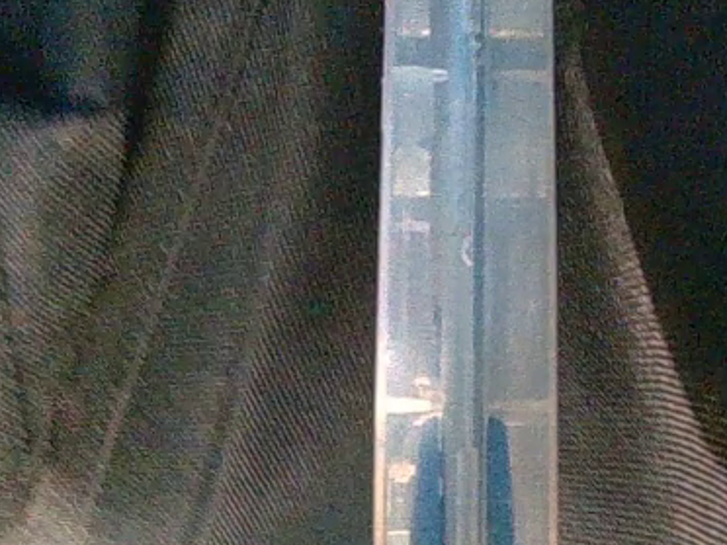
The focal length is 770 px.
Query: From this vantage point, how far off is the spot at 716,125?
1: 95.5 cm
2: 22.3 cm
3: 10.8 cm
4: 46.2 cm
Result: 3
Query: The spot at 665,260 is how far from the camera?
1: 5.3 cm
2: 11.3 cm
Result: 2
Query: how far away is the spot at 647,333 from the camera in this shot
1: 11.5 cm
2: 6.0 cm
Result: 1
